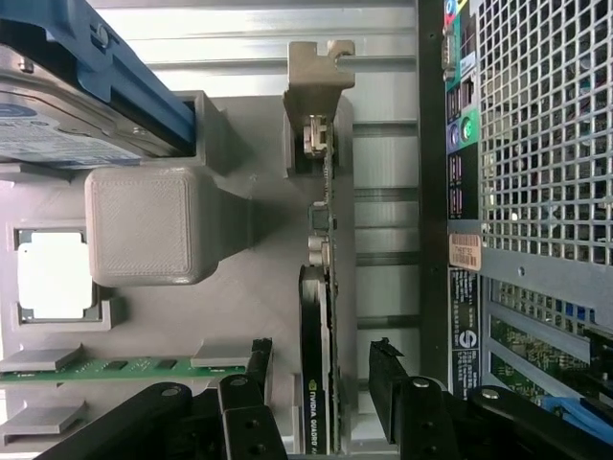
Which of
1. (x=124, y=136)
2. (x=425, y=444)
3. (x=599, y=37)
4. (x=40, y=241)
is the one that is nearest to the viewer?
(x=425, y=444)

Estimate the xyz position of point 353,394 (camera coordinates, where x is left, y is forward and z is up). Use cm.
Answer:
(-3.0, 23.4, -10.0)

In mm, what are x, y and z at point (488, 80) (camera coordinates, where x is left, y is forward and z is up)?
(-81, 167, 68)

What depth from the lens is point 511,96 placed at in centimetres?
14.8

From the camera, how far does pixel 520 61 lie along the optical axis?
142 mm

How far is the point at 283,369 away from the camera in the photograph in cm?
23.2

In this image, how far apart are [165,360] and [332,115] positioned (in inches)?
6.74

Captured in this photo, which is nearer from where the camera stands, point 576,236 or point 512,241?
point 576,236

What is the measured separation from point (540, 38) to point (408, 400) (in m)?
0.128

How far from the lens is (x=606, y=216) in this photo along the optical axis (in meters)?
0.103

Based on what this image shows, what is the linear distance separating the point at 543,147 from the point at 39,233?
9.95 inches

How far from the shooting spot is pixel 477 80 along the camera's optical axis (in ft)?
0.576

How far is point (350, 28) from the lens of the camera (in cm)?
23.0

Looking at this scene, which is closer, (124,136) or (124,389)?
(124,136)

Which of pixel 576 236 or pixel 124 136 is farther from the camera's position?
pixel 124 136

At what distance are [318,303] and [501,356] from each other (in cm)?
11.4

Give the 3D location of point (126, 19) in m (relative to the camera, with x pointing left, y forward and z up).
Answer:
(0.111, 0.231, 0.133)

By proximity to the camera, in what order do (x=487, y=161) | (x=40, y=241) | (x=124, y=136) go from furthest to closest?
(x=40, y=241) → (x=487, y=161) → (x=124, y=136)

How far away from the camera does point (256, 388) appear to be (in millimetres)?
101

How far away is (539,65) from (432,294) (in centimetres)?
13.0

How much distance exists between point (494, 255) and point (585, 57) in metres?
0.083

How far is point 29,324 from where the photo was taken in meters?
0.217

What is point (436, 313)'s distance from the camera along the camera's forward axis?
22.0 centimetres
